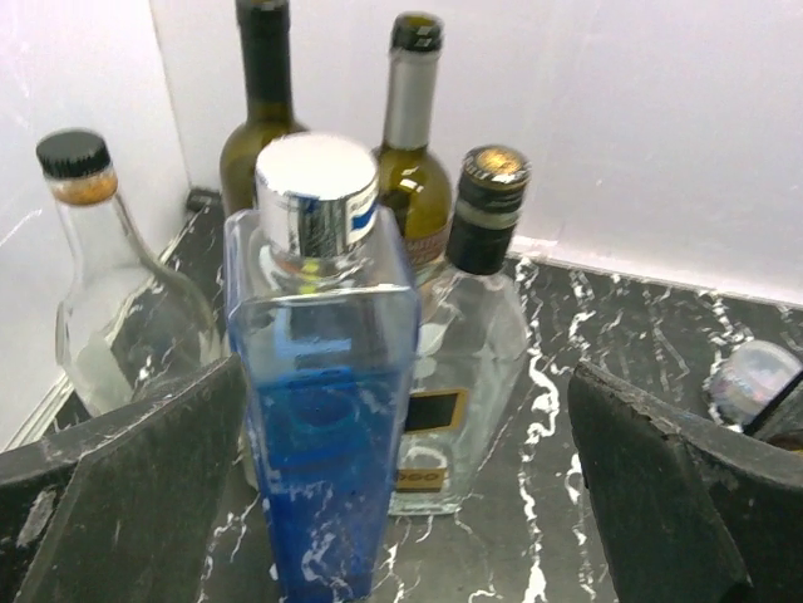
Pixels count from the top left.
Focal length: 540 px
Which side edge of the image is the black cap @ (72, 150) not nearer to than the faceted blue bottle @ (320, 292), right or left?

right

If this photo were mirrored left-to-right, would the faceted blue bottle @ (320, 292) then appear to the right of the black cap @ (72, 150)?

no

If this photo were flipped upside down, would the faceted blue bottle @ (320, 292) appear above the wine bottle @ (271, 122)?

yes

Using screen coordinates where y increases downward, is the dy needed to move a cursor from the silver cap @ (316, 168) to the faceted blue bottle @ (320, 292) positive or negative?

positive

Which answer, right or left, is the mistaken side of the gripper where the wine bottle @ (271, 122) sits in the camera view?

right

If the faceted blue bottle @ (320, 292) and the wine bottle @ (271, 122) swapped places, would the faceted blue bottle @ (320, 292) end up farther from the camera than it is now?

yes

